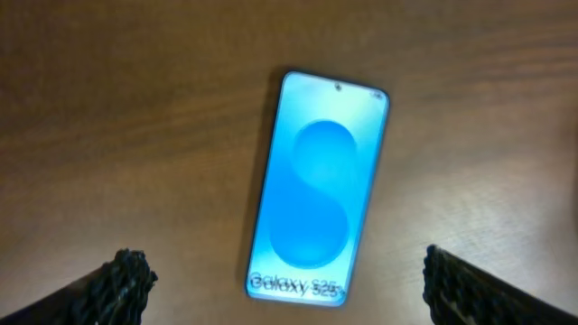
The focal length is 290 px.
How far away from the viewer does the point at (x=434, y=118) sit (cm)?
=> 21.9 cm.
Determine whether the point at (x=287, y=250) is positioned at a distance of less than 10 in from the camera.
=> Yes.
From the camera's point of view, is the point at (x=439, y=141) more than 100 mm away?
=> Yes.
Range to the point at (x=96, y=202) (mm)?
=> 195 mm.
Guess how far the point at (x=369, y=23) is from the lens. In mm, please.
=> 204 mm.
